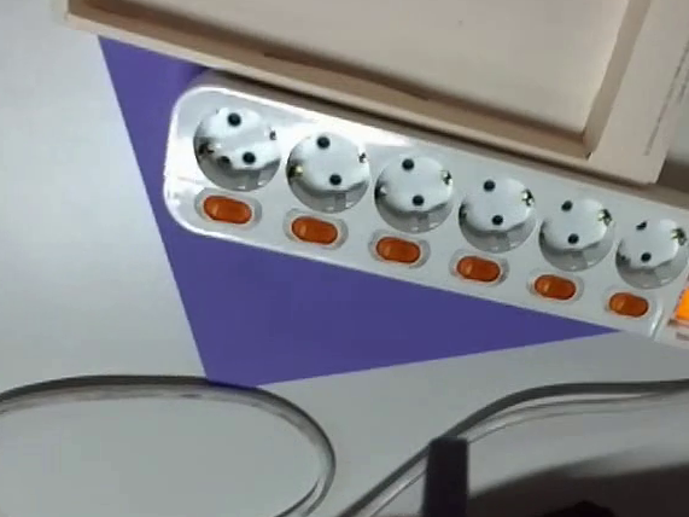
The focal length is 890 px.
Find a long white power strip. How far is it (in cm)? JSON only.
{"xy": [389, 202], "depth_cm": 44.3}
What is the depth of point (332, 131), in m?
0.41
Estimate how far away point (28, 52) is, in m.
0.41
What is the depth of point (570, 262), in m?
0.46
